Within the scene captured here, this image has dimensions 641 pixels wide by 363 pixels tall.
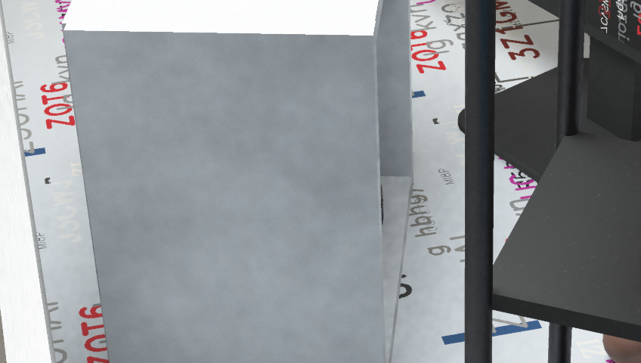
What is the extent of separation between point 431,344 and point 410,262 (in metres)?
0.103

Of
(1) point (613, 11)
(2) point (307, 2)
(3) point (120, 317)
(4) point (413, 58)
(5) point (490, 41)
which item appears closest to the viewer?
(5) point (490, 41)

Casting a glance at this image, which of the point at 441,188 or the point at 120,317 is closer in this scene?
the point at 120,317

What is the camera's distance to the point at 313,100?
1187mm

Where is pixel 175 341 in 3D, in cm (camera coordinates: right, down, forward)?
(-10.2, 11.2, 131.3)

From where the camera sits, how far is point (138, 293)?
1292 millimetres

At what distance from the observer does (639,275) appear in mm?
1083

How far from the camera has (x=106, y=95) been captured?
1.202 metres

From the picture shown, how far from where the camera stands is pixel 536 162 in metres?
1.577

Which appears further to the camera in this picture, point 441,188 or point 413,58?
point 413,58

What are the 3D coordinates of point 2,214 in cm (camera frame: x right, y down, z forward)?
(-16.3, 1.7, 96.0)

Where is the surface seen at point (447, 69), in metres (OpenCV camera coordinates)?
(0.117, -0.104, 1.726)

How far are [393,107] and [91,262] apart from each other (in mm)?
274

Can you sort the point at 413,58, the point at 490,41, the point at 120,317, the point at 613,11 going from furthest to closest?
the point at 413,58
the point at 613,11
the point at 120,317
the point at 490,41

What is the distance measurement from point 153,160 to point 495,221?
0.394m

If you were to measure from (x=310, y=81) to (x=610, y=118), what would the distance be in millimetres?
494

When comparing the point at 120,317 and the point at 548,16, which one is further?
the point at 548,16

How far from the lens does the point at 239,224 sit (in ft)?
4.097

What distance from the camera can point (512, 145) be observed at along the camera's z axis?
1599 mm

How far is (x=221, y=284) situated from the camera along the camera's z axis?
1.280 meters

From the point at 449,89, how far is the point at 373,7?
20.43 inches

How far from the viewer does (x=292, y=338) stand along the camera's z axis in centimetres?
130.0

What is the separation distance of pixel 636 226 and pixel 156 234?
331 millimetres
